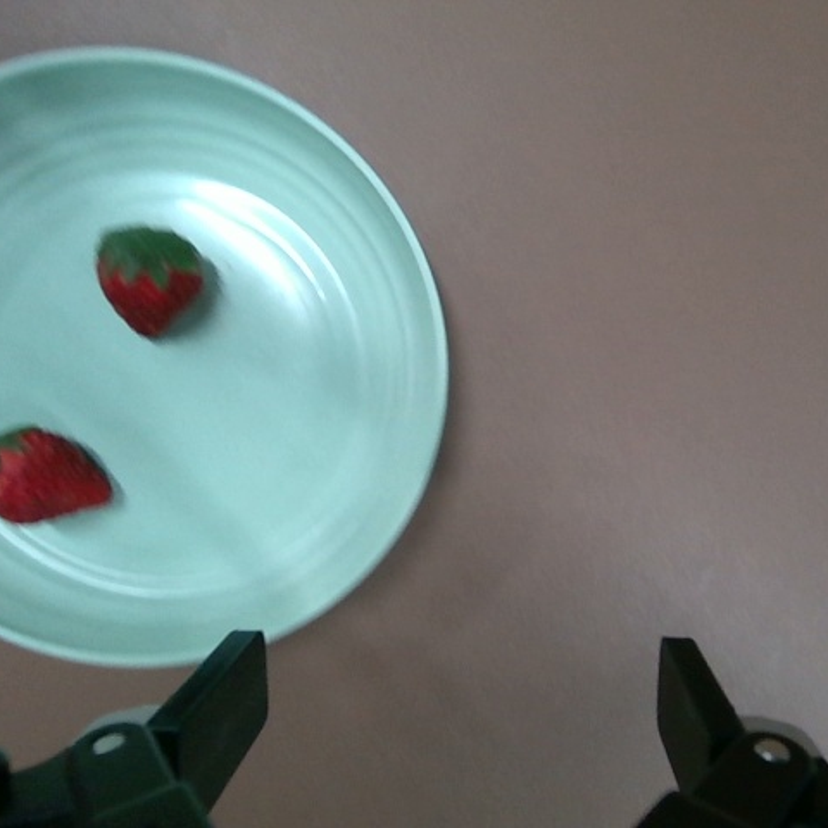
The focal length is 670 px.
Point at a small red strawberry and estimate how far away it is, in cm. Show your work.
Pixel: (35, 475)
Edge pixels: (25, 426), (49, 518)
Span in the image = sqrt((49 - 25)^2 + (518 - 426)^2) = 95 px
True span: about 3.2 cm
Distance = focal length * true span / span in the image = 670 * 3.2 / 95 = 22.6 cm
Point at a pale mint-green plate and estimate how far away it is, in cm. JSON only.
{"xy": [264, 439], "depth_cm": 24.0}
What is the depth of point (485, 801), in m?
0.27
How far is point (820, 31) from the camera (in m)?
0.26
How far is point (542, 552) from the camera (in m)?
0.26
